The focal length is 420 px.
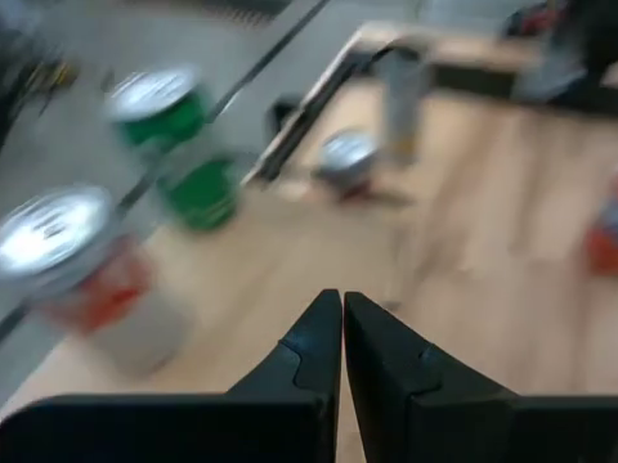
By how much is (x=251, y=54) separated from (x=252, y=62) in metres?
0.093

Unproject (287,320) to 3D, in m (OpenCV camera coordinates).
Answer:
(-0.015, 0.063, 0.294)

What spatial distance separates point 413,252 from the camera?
0.492m

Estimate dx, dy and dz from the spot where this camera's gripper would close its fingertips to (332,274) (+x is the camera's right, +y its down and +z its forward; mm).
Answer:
(9, 12, 204)

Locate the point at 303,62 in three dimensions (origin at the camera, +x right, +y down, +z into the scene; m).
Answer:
(-0.033, -0.930, 2.294)

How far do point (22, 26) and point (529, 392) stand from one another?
3.562m

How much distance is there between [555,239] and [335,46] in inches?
85.03

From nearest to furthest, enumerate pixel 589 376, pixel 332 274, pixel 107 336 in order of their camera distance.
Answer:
pixel 107 336, pixel 332 274, pixel 589 376

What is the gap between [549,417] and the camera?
0.114ft

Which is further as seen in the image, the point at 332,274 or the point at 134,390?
the point at 332,274

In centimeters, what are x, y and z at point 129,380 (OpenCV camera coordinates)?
(-12.2, 10.1, 27.8)

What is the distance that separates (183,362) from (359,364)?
22.9cm

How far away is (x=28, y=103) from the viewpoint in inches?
92.23

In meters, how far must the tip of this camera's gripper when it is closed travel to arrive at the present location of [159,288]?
0.180

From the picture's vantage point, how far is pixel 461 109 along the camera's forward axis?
2.105 ft

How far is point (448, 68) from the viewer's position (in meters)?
0.690

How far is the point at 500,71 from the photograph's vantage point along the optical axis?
2.206 ft

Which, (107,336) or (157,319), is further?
(157,319)

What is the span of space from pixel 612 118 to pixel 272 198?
53.1 cm

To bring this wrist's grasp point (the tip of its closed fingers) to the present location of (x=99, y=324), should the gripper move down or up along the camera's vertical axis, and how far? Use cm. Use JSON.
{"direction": "down", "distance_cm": 3.0}

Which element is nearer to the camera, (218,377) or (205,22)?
(218,377)

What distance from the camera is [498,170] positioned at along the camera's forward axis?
557 millimetres

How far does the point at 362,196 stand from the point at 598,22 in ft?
0.795

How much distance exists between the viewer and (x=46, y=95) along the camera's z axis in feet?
7.809

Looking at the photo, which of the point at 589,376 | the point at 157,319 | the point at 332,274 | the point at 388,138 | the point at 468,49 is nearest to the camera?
the point at 157,319

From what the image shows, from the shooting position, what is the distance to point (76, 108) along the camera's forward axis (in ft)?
7.415

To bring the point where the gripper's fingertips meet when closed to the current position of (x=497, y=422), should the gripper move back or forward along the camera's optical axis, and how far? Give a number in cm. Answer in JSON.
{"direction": "back", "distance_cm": 7.2}
